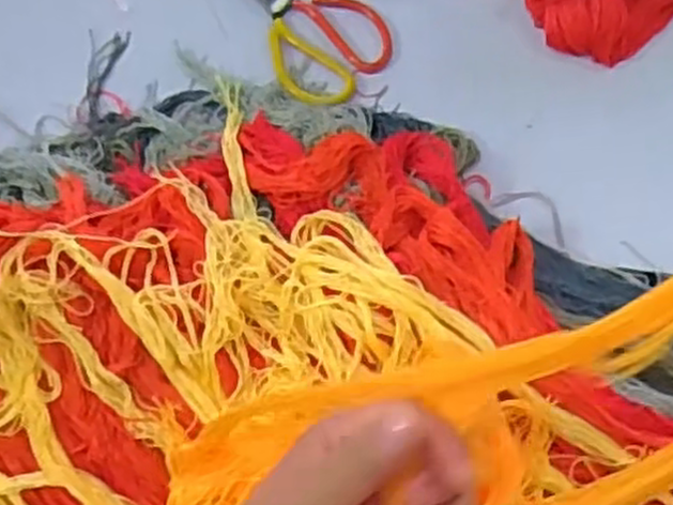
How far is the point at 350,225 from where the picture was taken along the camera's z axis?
663 mm

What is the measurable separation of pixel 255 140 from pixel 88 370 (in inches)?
9.28

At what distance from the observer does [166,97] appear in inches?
30.66

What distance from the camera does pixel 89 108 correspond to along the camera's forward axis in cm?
77.9

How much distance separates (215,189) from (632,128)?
37.5 centimetres

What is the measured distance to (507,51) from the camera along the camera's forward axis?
0.76 m

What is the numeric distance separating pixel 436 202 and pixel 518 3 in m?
0.23

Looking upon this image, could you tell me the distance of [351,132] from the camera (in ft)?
2.33

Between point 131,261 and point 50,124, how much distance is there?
20.1 cm

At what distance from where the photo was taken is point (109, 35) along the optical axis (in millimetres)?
802

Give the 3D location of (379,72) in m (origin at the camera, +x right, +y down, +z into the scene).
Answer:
(0.044, -0.166, 0.770)

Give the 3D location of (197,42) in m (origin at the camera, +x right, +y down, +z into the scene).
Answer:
(-0.126, -0.196, 0.801)

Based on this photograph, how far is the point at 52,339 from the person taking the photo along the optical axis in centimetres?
64.8

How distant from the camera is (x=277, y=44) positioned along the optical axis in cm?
78.3

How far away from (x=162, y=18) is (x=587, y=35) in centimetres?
39.7

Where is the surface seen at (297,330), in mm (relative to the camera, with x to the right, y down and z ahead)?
(-27, 61, 638)

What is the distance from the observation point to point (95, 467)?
2.074 feet
